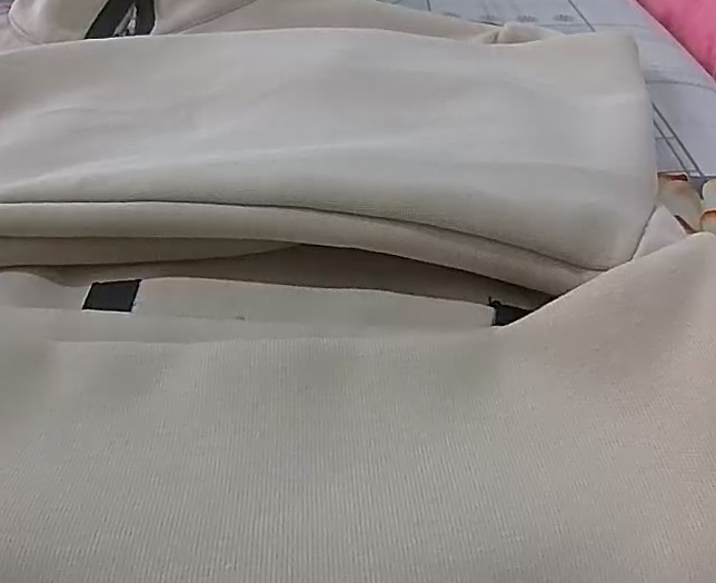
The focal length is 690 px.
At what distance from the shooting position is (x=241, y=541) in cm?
12.5

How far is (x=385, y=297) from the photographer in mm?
187

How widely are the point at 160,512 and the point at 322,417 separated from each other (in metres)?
0.043

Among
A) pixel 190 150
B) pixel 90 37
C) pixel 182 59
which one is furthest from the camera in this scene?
pixel 90 37

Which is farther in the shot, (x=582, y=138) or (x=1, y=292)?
(x=582, y=138)

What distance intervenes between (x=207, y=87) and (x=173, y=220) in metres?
0.106

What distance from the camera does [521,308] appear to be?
0.187 m

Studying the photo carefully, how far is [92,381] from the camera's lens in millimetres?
154

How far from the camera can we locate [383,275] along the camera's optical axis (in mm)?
194

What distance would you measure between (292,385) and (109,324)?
0.054 meters

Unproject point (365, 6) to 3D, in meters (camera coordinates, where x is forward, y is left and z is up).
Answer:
(0.358, -0.008, 0.159)

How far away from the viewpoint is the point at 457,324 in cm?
18.0

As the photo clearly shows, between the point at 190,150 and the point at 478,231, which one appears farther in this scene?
the point at 190,150

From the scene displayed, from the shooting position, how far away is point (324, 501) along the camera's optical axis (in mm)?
134

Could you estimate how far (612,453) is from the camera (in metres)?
0.140

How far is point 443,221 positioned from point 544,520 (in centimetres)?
8.3

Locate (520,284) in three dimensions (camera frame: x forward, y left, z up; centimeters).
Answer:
(18.4, -4.4, 0.3)

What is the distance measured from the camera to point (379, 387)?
0.526 feet

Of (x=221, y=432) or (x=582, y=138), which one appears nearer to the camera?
(x=221, y=432)

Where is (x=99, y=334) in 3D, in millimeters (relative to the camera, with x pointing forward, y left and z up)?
(168, 66, -10)

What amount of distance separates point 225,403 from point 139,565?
4.5cm

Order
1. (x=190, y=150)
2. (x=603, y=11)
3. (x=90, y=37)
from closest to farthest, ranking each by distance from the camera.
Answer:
(x=190, y=150) < (x=90, y=37) < (x=603, y=11)

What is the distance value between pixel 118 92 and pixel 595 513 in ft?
0.795
